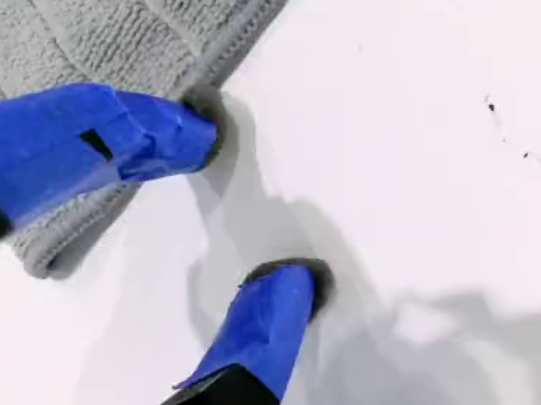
Tell me the distance from the viewpoint to the point at (x=473, y=210). Report lengths in cm. A rough figure will do. Answer in a sentence. I'd estimate 12 centimeters.
Is the point at (x=203, y=8) more than 5.6 centimeters from where the picture was taken? yes
If you stretched a string from the point at (x=98, y=355) straight to the point at (x=305, y=8), how long would it be? Report lengths in cm. A rough figure will do. Answer in a sentence. It comes to 10 centimeters.
Are the camera and the point at (x=213, y=213) separated by more than 7 centimeters? yes
How far would I have to move to get from the point at (x=203, y=8) to the point at (x=473, y=210) in a straight line? Report lengths in cm. A rough figure will do. Tell me briefly. About 7 centimeters, straight-line.
Is the point at (x=305, y=8) in excess of 6.2 centimeters from the lens? yes
Is the point at (x=98, y=355) at less than 10 centimeters from the camera? no
camera to the point at (x=488, y=389) distance pls
Report lengths in cm. A rough figure will do. Tell me briefly. Around 12 centimeters.
